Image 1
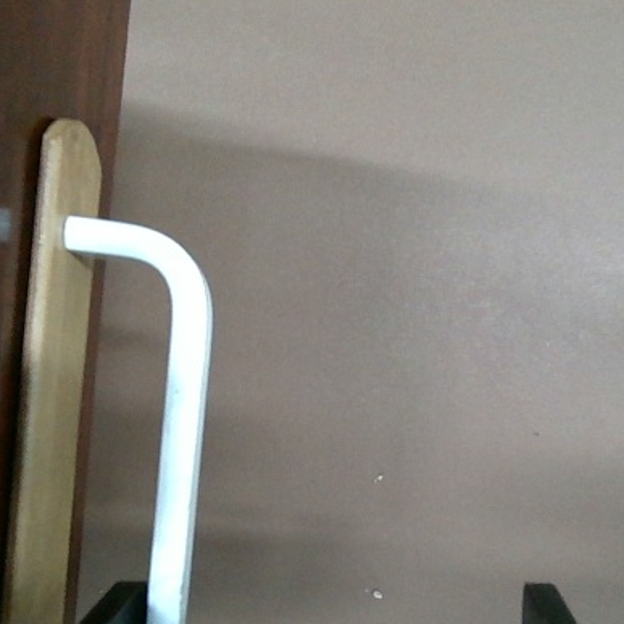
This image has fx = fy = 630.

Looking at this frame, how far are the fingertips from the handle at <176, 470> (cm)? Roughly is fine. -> 6cm
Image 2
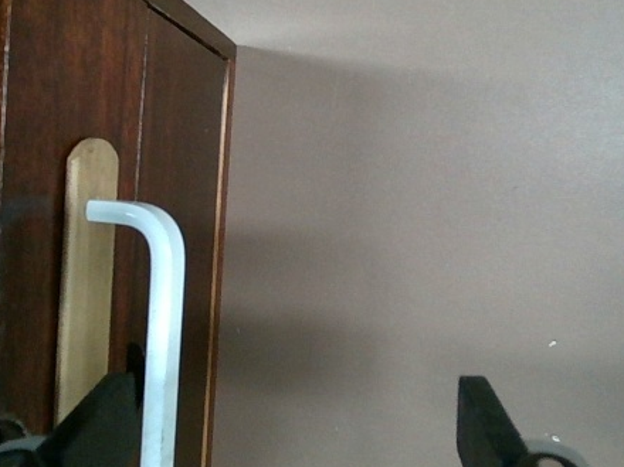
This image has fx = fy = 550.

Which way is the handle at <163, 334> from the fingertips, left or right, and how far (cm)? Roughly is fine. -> left: 4cm
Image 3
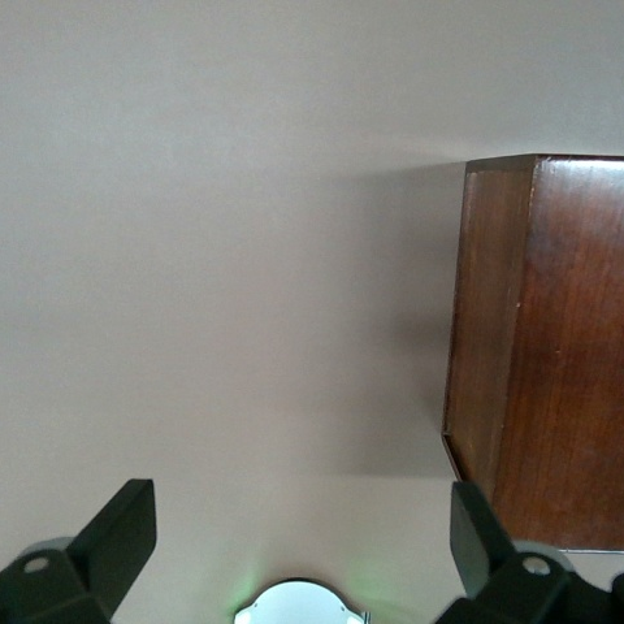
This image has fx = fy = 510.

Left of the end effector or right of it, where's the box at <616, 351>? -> right
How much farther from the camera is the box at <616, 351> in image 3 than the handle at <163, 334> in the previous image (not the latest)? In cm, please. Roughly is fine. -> 22cm
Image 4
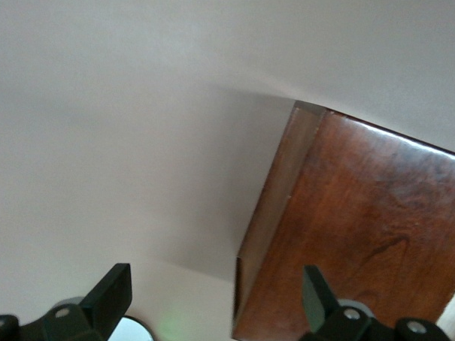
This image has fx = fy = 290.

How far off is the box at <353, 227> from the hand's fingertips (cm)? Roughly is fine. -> 25cm
